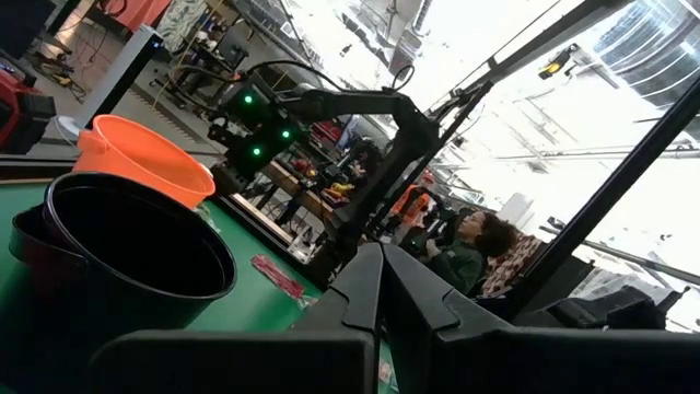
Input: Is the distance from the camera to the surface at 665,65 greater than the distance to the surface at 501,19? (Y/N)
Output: N
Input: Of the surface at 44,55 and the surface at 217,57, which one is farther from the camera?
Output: I'd go with the surface at 217,57.
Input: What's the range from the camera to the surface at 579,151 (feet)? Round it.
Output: Roughly 13 feet from the viewpoint.
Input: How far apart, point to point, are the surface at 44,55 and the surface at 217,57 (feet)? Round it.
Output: Around 6 feet, point to point.
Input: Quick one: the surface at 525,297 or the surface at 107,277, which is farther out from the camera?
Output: The surface at 525,297.
